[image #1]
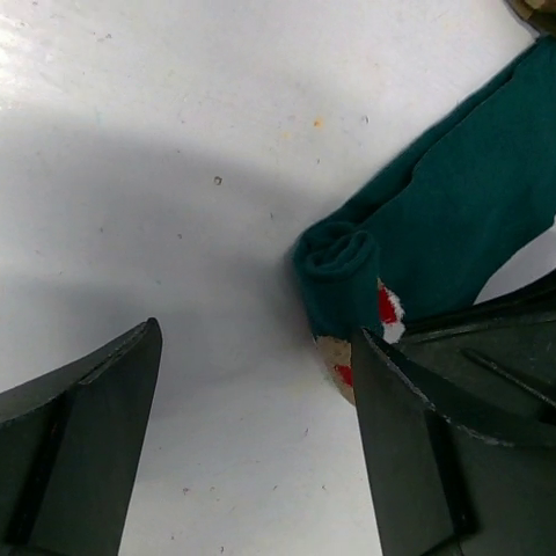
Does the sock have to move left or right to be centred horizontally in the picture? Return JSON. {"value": "left"}
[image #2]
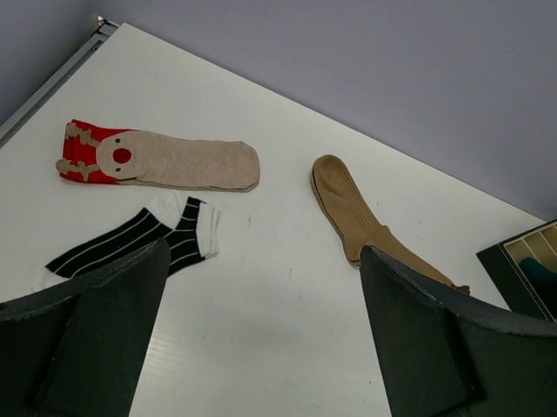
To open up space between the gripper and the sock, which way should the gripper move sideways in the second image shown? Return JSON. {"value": "right"}
